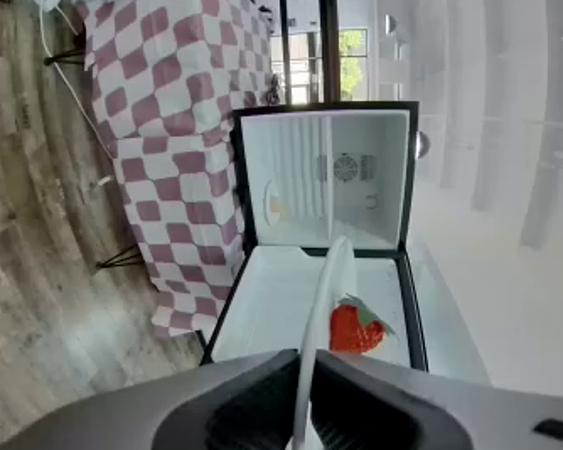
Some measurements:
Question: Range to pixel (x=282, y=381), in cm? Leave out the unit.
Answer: 9.0

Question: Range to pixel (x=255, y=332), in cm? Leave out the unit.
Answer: 52.7

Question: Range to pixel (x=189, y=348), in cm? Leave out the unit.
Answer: 173.8

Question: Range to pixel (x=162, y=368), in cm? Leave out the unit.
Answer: 144.5

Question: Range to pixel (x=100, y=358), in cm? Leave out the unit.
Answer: 100.7

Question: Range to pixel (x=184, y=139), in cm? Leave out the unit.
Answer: 58.1

